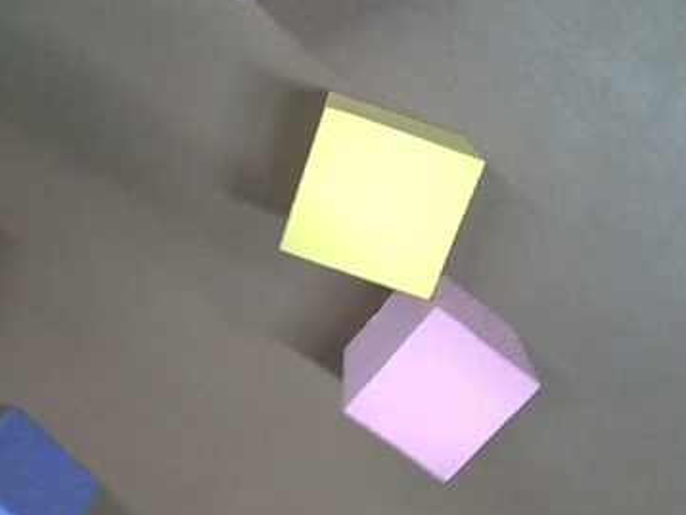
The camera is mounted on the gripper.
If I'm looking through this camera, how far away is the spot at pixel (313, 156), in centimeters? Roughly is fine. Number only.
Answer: 28
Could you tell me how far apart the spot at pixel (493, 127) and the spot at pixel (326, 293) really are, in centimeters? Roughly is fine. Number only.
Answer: 11
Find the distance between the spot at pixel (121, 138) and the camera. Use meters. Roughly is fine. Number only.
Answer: 0.34
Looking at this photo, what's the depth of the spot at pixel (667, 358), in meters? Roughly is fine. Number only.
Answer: 0.37
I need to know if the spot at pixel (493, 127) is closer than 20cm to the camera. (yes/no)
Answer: No
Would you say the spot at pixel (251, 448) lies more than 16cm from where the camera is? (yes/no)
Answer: Yes
